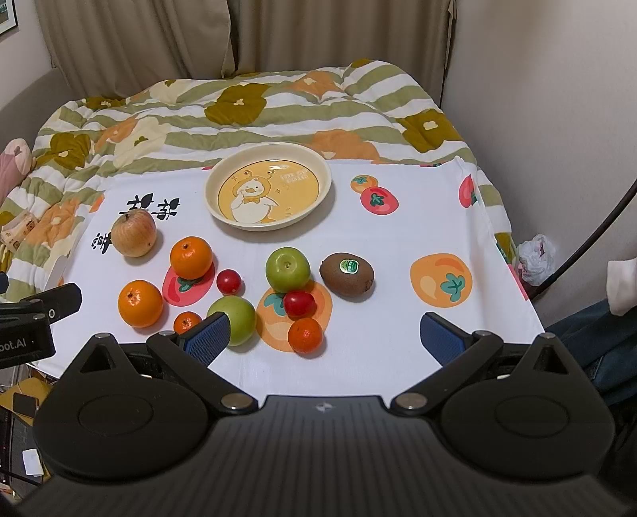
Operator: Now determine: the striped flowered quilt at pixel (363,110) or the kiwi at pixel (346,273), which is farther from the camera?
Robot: The striped flowered quilt
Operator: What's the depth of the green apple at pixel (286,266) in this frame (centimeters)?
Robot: 33.2 cm
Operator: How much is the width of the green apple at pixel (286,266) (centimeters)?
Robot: 5.0 cm
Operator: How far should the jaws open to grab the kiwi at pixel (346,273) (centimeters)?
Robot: 6.4 cm
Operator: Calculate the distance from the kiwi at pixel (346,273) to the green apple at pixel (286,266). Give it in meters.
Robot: 0.067 m
